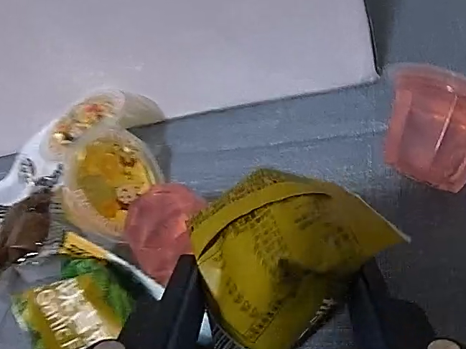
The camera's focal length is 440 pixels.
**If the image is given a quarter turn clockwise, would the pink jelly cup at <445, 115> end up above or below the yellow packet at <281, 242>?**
Below

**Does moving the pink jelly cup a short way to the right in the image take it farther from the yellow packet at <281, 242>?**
Yes

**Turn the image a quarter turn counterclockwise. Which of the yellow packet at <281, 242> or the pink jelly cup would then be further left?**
The pink jelly cup

